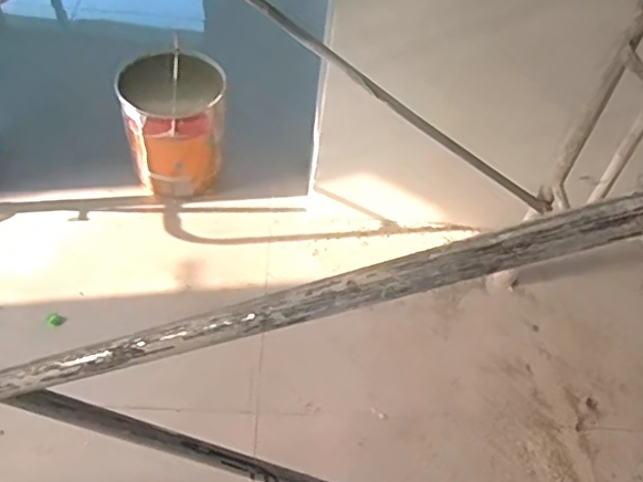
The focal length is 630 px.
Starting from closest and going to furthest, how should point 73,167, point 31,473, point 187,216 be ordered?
point 31,473 < point 187,216 < point 73,167

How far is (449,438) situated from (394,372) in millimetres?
205

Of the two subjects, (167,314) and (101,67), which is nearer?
(167,314)

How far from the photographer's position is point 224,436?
1.53 meters

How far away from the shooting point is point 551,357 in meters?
1.73

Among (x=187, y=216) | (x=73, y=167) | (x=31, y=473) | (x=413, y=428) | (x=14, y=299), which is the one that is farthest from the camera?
(x=73, y=167)

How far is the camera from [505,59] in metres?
1.55

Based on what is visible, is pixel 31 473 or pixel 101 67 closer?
pixel 31 473

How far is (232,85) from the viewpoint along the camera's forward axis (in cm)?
188.6

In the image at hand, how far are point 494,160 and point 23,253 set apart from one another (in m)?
1.36

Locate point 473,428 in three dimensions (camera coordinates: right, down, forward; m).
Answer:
(0.375, 0.463, 1.563)

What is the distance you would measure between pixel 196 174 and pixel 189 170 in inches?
0.88

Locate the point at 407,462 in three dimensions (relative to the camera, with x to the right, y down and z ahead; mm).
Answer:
(202, 524, 1496)

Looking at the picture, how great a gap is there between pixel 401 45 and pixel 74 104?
3.834ft

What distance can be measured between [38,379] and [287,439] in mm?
1166

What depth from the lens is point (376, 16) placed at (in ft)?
4.96

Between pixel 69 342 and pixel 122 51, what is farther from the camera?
pixel 122 51

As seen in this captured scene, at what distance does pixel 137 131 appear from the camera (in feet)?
5.83

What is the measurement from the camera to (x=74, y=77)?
6.848ft

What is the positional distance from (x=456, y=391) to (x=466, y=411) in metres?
0.06

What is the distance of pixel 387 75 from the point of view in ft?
5.33

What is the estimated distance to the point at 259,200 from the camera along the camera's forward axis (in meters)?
2.00

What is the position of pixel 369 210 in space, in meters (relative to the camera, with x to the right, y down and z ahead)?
(0.146, -0.092, 1.920)
